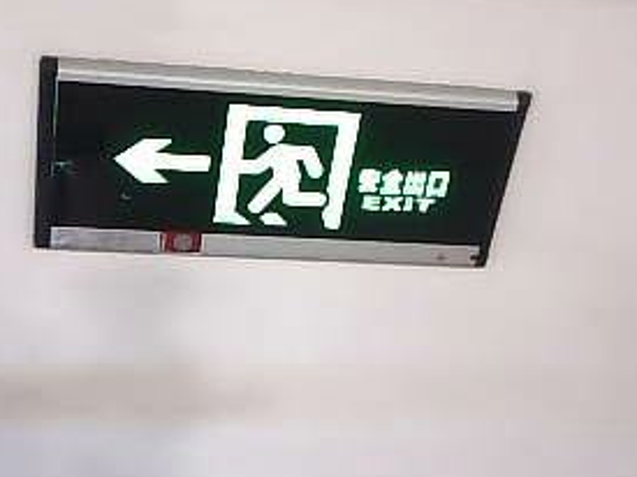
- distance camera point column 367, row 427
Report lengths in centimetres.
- Point column 367, row 427 lies at roughly 67.0 centimetres from the camera.
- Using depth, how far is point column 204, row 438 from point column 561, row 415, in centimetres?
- The vector from point column 204, row 438 to point column 561, row 415 has a length of 22.7 centimetres.
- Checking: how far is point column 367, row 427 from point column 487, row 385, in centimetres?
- Measured in 3D, the distance from point column 367, row 427 to point column 487, row 385 is 7.9 centimetres.
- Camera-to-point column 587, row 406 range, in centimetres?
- Point column 587, row 406 sits 68.7 centimetres from the camera.
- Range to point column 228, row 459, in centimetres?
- The camera depth at point column 228, row 459 is 66.9 centimetres.
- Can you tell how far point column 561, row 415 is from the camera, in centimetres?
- Seen from the camera, point column 561, row 415 lies at a depth of 68.7 centimetres.
